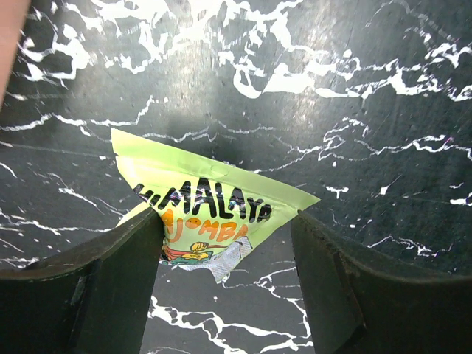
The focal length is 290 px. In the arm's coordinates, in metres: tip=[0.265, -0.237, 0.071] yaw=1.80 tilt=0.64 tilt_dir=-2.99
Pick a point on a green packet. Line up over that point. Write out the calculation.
Green packet: at (218, 209)
Where the gripper would land: (227, 215)
Offset right in the image ~ -0.003 m
Offset up in the image ~ 0.008 m
Image right, in the arm's axes = (cos(yaw), sin(yaw)) = (cos(1.80), sin(1.80)) = (-0.227, 0.974)
Image up, in the arm's axes = (-sin(yaw), cos(yaw)) = (-0.974, -0.227)
Move = offset right * image right + offset up * image up = -0.003 * (-0.227, 0.974) + 0.008 * (-0.974, -0.227) = (-0.007, -0.005) m
Target = tip + move = (0.265, -0.237) + (-0.007, -0.005) = (0.258, -0.242) m
Distance to move = sqrt((-0.007)**2 + (-0.005)**2) = 0.009 m
Lined up before moving (within 0.02 m)? 0.009 < 0.02, so yes
